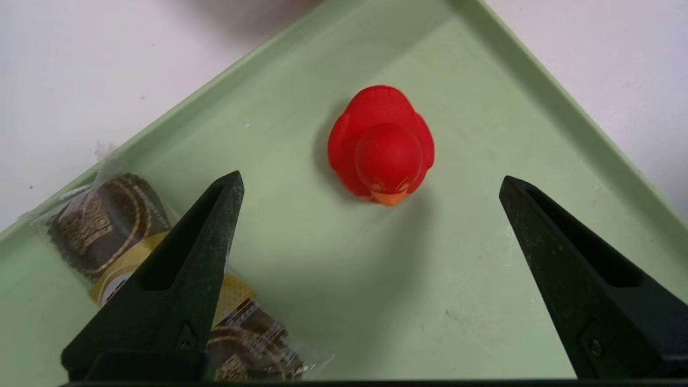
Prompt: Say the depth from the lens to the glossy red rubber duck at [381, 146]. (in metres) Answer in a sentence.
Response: From where the picture was taken, the glossy red rubber duck at [381, 146] is about 0.126 m away.

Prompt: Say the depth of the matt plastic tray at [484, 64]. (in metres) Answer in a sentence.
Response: From where the picture was taken, the matt plastic tray at [484, 64] is about 0.174 m away.

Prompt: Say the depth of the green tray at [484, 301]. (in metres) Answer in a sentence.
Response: From where the picture was taken, the green tray at [484, 301] is about 0.159 m away.

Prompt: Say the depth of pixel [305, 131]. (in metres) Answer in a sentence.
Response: From where the picture was taken, pixel [305, 131] is about 0.168 m away.

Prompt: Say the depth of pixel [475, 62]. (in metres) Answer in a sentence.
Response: From where the picture was taken, pixel [475, 62] is about 0.175 m away.

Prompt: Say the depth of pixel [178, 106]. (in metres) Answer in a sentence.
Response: From where the picture was taken, pixel [178, 106] is about 0.158 m away.

